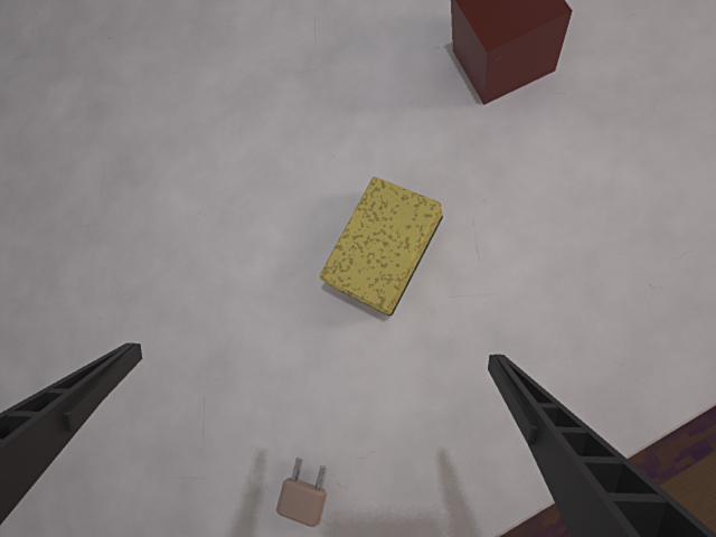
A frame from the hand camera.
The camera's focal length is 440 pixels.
Based on this photo, what's the distance between the block near (507, 41) and the sponge near (383, 245)? No need to be exact.
around 16 cm
what depth is pixel (195, 383) at
No need to be exact.
around 36 cm
Roughly how much farther back than the sponge near (383, 245) is pixel (197, 307)? No need to be exact.
around 6 cm
What's the depth to pixel (624, 66)? No need to be exact.
around 34 cm
Say the depth of the charger near (302, 498). No need to be exact.
around 30 cm
depth of the block near (507, 41)
No need to be exact.
around 30 cm
